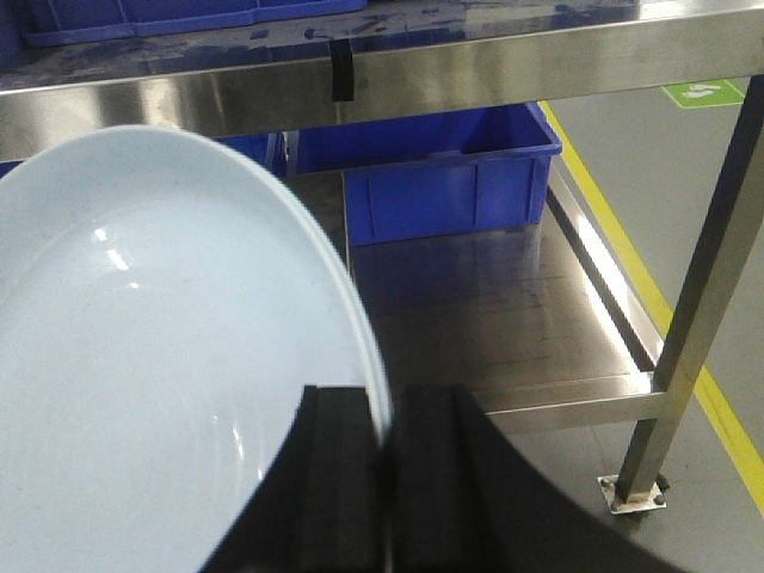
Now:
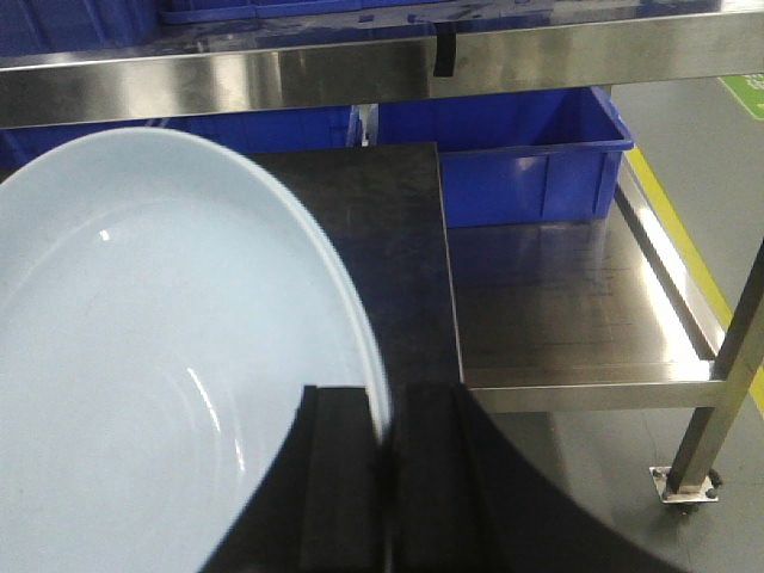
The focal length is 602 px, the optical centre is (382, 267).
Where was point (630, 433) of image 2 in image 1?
[577, 440]
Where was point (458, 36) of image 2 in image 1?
[355, 56]
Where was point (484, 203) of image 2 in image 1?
[414, 216]
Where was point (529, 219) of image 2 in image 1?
[461, 229]
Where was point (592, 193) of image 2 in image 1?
[524, 200]
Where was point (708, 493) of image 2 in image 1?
[656, 500]
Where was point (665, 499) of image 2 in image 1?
[614, 510]
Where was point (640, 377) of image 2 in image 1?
[581, 395]
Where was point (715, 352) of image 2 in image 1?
[655, 363]
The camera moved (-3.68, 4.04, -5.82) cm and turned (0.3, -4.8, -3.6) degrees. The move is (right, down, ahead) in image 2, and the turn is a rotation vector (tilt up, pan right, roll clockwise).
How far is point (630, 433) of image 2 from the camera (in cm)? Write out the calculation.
In image 1: (577, 440)
Lens distortion: small
With the camera's turn undone = (577, 440) rotated by (-0.3, 4.8, 3.6) degrees = (623, 463)
Disparity in y = 463 - 433 = 30 px
Pixels from centre = 463 - 267 = 196 px
Depth = (focal length * move down - pixels from centre * move ahead) / disparity = (602 * 4.04 - 196 * (-5.82)) / 30 = (2432.08 - (-1140.72)) / 30 = 3572.8 / 30 = 119.1 cm
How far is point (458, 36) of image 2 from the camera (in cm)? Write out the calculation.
In image 1: (355, 56)
Lens distortion: small
With the camera's turn undone = (355, 56) rotated by (-0.3, 4.8, 3.6) degrees = (419, 60)
Disparity in x = 419 - 458 = -39 px
Pixels from centre = 419 - 382 = 37 px
Depth = (focal length * move right - pixels from centre * move ahead) / disparity = (602 * (-3.68) - 37 * (-5.82)) / (-39) = (-2215.36 - (-215.34)) / (-39) = -2000.02 / (-39) = 51.3 cm
